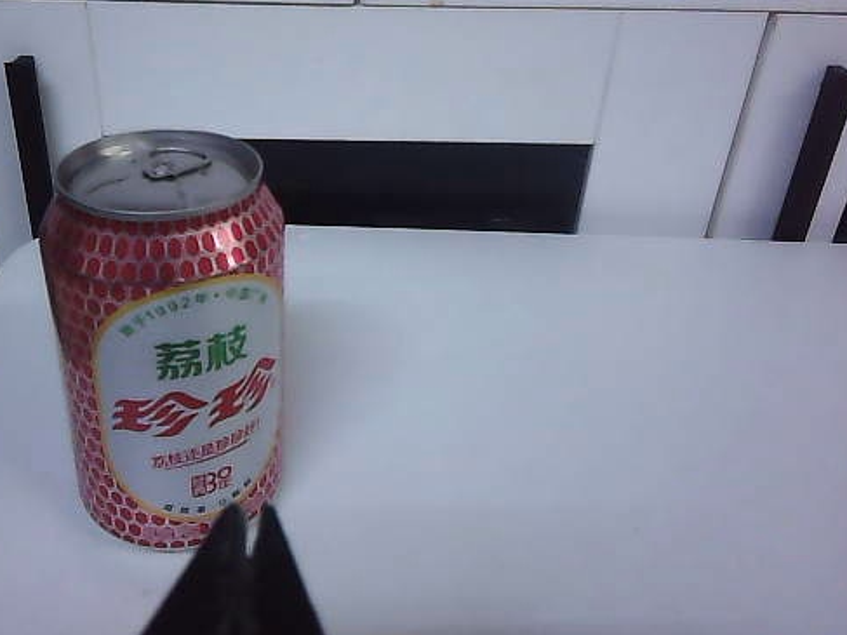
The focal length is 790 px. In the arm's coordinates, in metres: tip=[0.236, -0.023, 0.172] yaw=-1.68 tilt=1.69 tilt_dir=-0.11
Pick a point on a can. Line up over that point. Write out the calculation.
Can: at (173, 345)
Going straight down, the gripper lands: below the image
Error right in the image ~ -0.031 m
Error up in the image ~ 0.096 m
Image right, in the arm's axes = (cos(yaw), sin(yaw)) = (cos(-1.68), sin(-1.68)) = (-0.109, -0.994)
Image up, in the arm's axes = (-sin(yaw), cos(yaw)) = (0.994, -0.109)
Move = error right * image right + error up * image up = -0.031 * (-0.109, -0.994) + 0.096 * (0.994, -0.109) = (0.099, 0.020) m
New position = tip + move = (0.236, -0.023) + (0.099, 0.020) = (0.335, -0.003) m
Length of the move = sqrt(0.099**2 + 0.020**2) = 0.101 m
Already lined up (within 0.02 m)? 0.101 >= 0.02, so no
